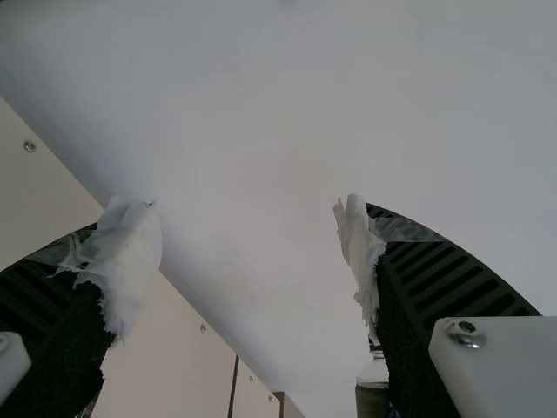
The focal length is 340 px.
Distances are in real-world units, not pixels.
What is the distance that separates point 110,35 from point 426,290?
413mm

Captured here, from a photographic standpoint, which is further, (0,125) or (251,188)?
(251,188)

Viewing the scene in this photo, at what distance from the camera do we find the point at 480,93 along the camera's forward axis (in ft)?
1.270

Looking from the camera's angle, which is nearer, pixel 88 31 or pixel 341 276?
pixel 88 31

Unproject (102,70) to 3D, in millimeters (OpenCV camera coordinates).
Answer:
(-206, -156, 393)

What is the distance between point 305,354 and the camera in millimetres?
811

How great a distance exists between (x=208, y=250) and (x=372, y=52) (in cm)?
40.1

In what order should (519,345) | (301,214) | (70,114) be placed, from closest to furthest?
(519,345) → (70,114) → (301,214)

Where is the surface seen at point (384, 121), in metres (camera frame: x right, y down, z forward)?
(0.130, -0.101, 0.417)

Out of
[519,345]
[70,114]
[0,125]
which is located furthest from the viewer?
[70,114]

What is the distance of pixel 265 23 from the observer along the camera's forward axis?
352 mm

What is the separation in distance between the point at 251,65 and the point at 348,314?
519 mm

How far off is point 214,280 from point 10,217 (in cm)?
36.0

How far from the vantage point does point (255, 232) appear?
55.8 centimetres

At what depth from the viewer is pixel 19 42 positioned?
0.375 metres

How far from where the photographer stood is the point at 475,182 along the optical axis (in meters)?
0.468

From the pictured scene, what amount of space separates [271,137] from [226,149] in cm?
6.5

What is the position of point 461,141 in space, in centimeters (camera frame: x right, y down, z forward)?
(23.3, -7.9, 42.9)

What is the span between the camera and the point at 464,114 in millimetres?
405

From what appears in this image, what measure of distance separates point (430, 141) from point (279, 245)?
28.1cm

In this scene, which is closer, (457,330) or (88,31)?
(457,330)

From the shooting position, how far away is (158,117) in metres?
0.430

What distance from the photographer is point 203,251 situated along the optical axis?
59.3 cm
